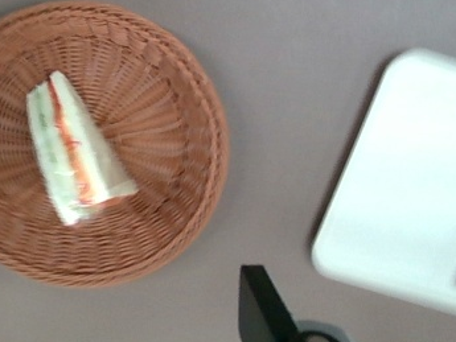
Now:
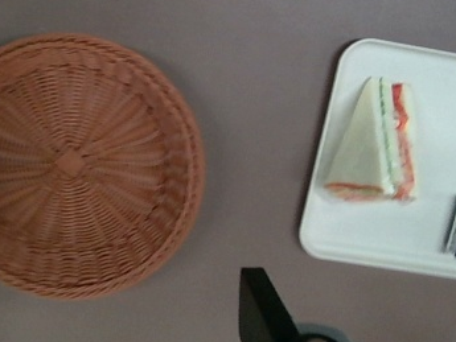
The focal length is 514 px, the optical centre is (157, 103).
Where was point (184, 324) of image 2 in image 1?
[178, 323]
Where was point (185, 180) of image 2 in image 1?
[205, 177]
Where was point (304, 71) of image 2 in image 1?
[345, 78]
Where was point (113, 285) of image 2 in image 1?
[111, 278]
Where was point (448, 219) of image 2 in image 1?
out of view
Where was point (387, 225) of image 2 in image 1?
[406, 249]
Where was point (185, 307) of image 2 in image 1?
[182, 306]
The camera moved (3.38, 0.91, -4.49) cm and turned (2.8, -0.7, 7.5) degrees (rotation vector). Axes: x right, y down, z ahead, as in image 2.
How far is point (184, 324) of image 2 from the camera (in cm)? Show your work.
In image 1: (178, 323)
Lens distortion: small
With the camera's turn undone = (178, 323) rotated by (-2.8, 0.7, -7.5) degrees = (216, 348)
Shift in x = 216 - 184 = 32 px
Pixels from centre = 216 - 157 = 59 px
Depth = (focal length · move right - pixels from centre · move ahead) / shift = (514 · 3.38 - 59 · (-4.49)) / 32 = (1737.32 - (-264.91)) / 32 = 2002.23 / 32 = 62.6 cm
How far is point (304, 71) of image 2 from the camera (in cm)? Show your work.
In image 1: (345, 78)
Lens distortion: small
With the camera's turn undone = (345, 78) rotated by (-2.8, 0.7, -7.5) degrees = (348, 78)
Shift in x = 348 - 304 = 44 px
Pixels from centre = 348 - 157 = 191 px
Depth = (focal length · move right - pixels from centre · move ahead) / shift = (514 · 3.38 - 191 · (-4.49)) / 44 = (1737.32 - (-857.59)) / 44 = 2594.91 / 44 = 59.0 cm
